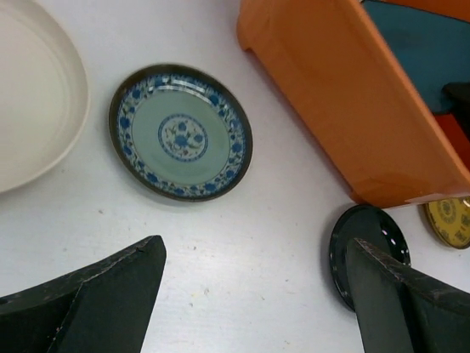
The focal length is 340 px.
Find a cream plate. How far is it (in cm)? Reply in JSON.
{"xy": [44, 95], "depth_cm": 29.6}
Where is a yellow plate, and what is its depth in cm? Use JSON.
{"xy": [454, 217], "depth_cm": 58.6}
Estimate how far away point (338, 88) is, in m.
0.35
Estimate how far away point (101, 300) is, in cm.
9.6
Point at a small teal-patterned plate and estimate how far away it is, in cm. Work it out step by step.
Position in the image: (180, 131)
Edges: (127, 79), (234, 186)
Size in pixels = √((234 − 127)² + (186 − 79)²) = 151 px
Physical size ≈ 14.9 cm
Depth = focal length × physical size ÷ size in pixels = 340 × 14.9 ÷ 151 = 33.5 cm
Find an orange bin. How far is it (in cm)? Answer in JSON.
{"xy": [399, 155], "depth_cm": 35.5}
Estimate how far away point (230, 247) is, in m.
0.36
